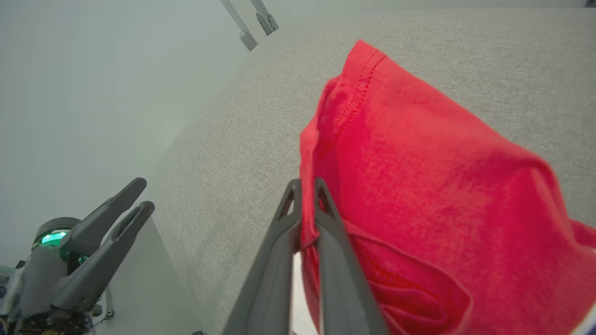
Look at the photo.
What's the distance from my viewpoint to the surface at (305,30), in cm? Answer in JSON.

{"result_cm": 43.4}

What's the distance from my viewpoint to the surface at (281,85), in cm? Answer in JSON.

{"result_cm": 36.0}

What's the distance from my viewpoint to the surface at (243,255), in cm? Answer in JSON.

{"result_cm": 24.2}

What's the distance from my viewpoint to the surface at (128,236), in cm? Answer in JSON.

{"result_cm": 15.8}

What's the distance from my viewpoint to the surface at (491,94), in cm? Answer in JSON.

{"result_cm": 19.2}

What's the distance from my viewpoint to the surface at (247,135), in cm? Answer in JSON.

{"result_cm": 33.6}

